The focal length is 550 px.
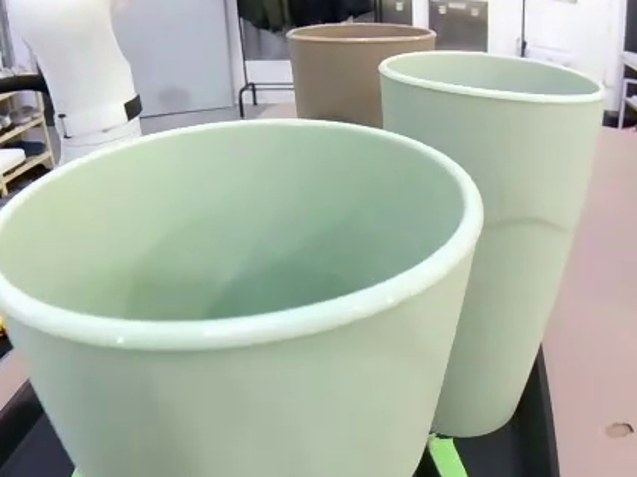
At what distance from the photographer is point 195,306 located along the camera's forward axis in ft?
0.413

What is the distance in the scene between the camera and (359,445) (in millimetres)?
74

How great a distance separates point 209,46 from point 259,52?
0.384 m

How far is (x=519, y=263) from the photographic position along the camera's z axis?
7.43 inches

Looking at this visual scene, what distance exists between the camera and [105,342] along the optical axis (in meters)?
0.060

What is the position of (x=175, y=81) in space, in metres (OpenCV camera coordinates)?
(-1.096, -1.261, 4.130)

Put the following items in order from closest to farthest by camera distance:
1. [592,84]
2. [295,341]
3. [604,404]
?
[295,341]
[592,84]
[604,404]

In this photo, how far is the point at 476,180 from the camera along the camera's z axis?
0.175m

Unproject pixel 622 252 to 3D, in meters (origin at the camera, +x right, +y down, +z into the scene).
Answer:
(0.246, 0.006, 0.399)

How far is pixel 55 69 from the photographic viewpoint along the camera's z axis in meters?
0.575

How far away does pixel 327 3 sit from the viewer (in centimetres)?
348.8

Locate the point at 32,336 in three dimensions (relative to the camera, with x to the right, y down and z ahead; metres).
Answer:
(-0.037, 0.012, 0.064)

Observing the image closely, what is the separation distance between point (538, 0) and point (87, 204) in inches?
158.46

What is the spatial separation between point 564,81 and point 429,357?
0.594ft

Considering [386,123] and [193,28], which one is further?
[193,28]

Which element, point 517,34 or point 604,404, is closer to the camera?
point 604,404

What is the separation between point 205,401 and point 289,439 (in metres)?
0.013

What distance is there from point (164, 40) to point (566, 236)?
427.9 centimetres

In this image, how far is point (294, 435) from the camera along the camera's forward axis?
0.067 metres

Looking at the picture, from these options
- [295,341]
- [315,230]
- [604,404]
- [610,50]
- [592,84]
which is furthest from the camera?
[610,50]

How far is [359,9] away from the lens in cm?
354.3

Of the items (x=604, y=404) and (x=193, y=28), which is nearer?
(x=604, y=404)
